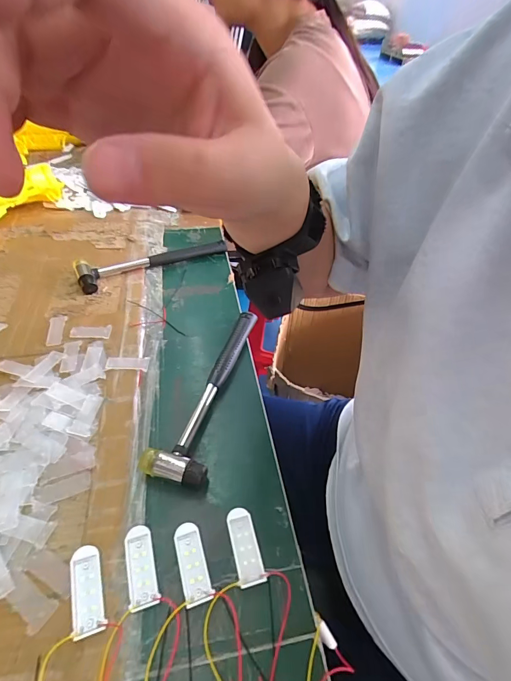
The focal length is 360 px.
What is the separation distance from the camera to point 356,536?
1.144 feet

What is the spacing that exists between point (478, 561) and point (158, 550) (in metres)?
0.228

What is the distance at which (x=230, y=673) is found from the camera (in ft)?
0.787

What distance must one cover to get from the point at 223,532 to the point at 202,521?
0.067ft

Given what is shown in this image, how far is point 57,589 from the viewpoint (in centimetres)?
26.8

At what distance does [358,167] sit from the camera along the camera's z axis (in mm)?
263

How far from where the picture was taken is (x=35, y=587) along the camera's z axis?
0.877 feet

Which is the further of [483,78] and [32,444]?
[32,444]

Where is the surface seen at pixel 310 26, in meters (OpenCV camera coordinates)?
(0.093, -0.529, 0.605)

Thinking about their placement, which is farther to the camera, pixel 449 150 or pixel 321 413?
pixel 321 413

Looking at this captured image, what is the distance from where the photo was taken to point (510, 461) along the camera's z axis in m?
0.187

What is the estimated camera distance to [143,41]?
99mm

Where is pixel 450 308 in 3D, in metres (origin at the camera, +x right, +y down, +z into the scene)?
(0.110, -0.018, 0.202)

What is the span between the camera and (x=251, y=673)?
0.790 feet

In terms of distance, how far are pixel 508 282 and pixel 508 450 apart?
0.087 meters

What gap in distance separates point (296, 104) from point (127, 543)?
690 mm

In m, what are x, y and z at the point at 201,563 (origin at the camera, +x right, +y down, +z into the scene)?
(-0.042, 0.176, 0.284)

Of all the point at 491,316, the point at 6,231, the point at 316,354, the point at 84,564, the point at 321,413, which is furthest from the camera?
the point at 316,354

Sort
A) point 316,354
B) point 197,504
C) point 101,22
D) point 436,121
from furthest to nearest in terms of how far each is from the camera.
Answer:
point 316,354
point 197,504
point 436,121
point 101,22

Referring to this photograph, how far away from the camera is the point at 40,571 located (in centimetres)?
27.5

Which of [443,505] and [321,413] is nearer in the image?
[443,505]

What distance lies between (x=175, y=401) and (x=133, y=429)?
0.176ft

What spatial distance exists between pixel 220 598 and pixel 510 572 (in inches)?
7.67
